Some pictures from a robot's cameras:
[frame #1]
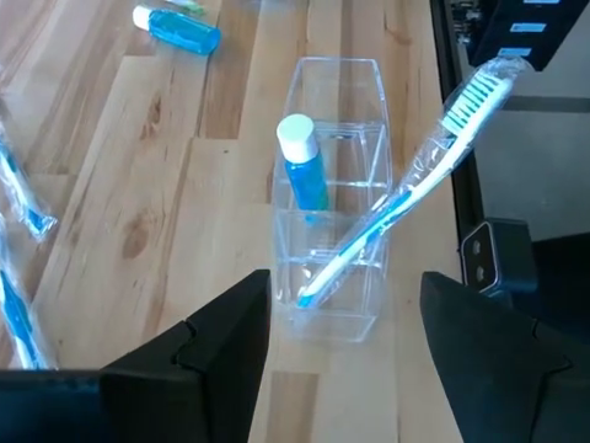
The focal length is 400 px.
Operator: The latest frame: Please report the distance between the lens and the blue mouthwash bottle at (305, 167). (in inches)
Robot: 9.7
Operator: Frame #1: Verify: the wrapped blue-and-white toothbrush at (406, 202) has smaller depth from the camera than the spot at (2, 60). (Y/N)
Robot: Y
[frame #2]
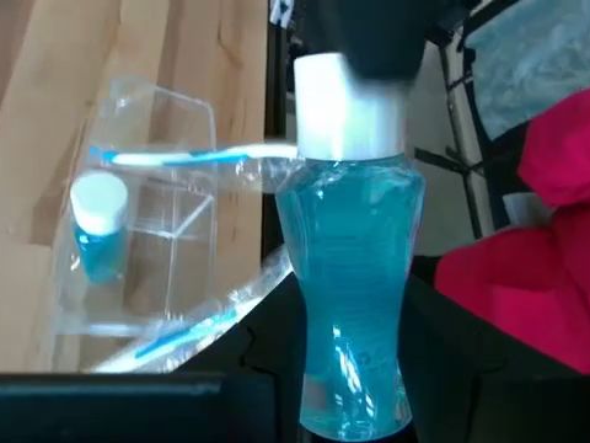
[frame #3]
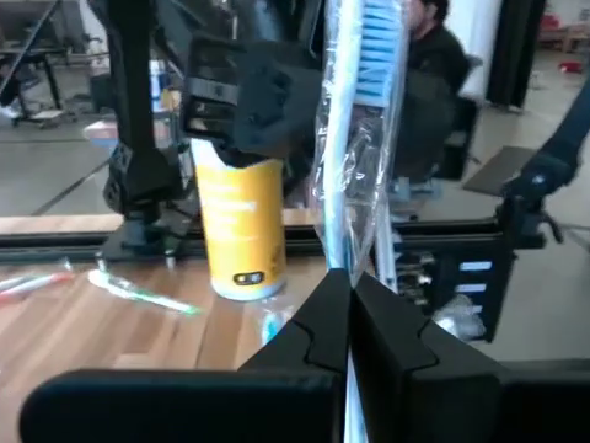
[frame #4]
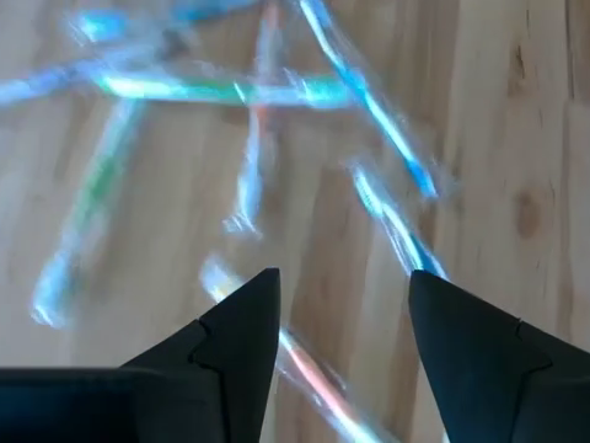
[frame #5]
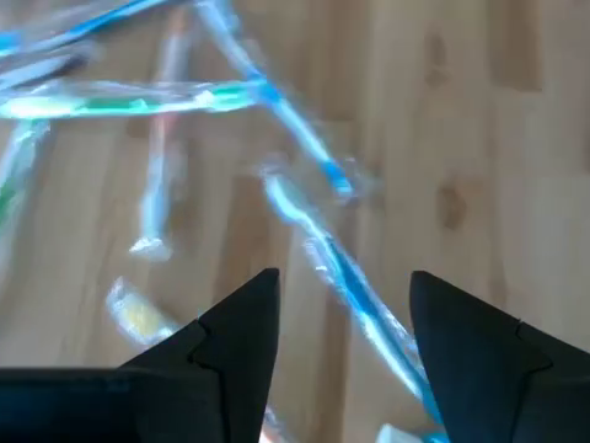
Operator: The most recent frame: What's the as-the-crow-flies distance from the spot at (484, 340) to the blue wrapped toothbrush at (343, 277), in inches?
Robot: 7.5
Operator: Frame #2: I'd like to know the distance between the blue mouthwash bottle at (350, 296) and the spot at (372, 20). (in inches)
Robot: 2.1
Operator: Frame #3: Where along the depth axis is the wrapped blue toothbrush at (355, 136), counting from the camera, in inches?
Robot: 4.3
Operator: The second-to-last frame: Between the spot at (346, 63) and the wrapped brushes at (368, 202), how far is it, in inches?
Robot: 4.6
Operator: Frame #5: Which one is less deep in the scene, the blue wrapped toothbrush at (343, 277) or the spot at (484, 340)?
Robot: spot at (484, 340)
